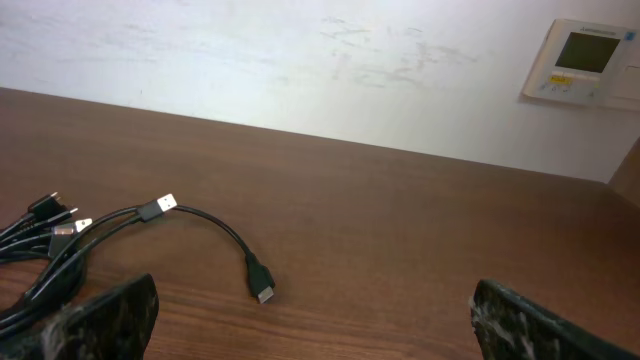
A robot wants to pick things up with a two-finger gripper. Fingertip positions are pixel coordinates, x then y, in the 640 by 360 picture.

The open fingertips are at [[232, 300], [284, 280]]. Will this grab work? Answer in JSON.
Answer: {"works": false, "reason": "off_balance"}

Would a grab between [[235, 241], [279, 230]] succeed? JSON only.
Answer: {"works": false, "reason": "finger_hits_object"}

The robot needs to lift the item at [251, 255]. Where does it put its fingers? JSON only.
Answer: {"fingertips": [[218, 247], [242, 236]]}

